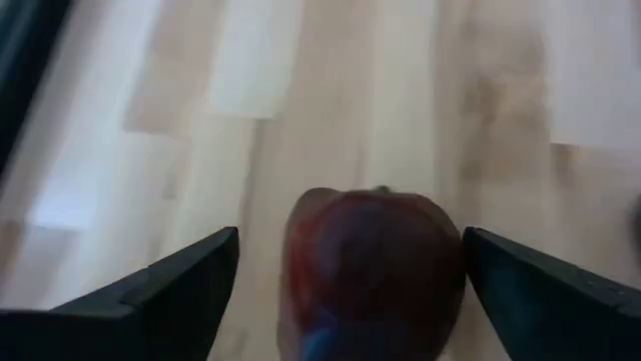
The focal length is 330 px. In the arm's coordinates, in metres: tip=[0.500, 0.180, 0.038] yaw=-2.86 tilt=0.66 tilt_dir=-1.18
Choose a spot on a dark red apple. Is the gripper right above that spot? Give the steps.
Dark red apple: pixel (376, 265)
Where the gripper would land: (353, 240)
Error right in the picture ≈ 0.007 m
Error up in the picture ≈ -0.009 m
Picture right, in the arm's axes = (cos(yaw), sin(yaw)) = (cos(-2.86), sin(-2.86)) = (-0.961, -0.278)
Picture up, in the arm's axes = (-sin(yaw), cos(yaw)) = (0.278, -0.961)
Move = error right · picture right + error up · picture up = 0.007 · (-0.961, -0.278) + (-0.009) · (0.278, -0.961) = (-0.009, 0.007) m
New position = tip + move = (0.500, 0.180) + (-0.009, 0.007) = (0.491, 0.187) m
Length of the move = √((-0.009)² + 0.007²) = 0.011 m
Lined up (within 0.02 m)? 0.011 < 0.02, so yes
